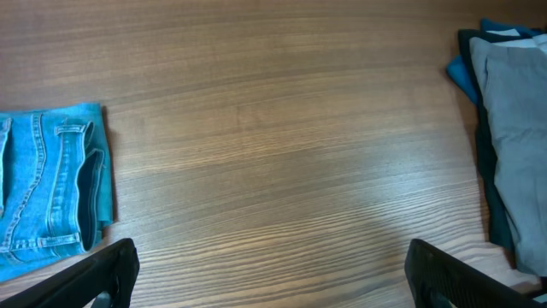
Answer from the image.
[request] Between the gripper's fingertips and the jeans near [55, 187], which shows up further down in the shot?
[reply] The gripper's fingertips.
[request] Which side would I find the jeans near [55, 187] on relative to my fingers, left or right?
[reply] Left.
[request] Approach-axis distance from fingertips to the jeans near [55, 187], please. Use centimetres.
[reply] About 25 cm.
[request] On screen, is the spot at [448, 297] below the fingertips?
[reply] Yes.
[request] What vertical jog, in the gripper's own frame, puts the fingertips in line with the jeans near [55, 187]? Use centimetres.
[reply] Down: 14 cm.
